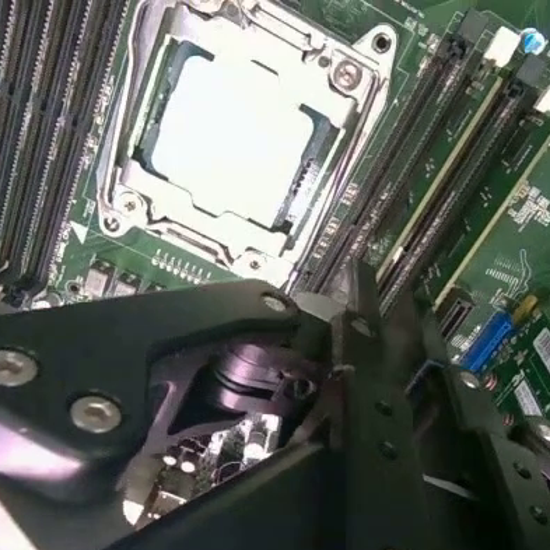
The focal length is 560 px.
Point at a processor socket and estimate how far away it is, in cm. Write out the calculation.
Pixel: (259, 108)
Edge pixels: (134, 104), (354, 161)
Size in pixels = √((354 - 134)² + (161 - 104)²) = 227 px
Real size ≈ 7.1 cm
Depth = focal length × real size / size in pixels = 560 × 7.1 / 227 = 17.5 cm
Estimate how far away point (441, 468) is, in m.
0.11
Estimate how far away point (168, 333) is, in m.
0.09
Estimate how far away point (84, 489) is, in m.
0.07
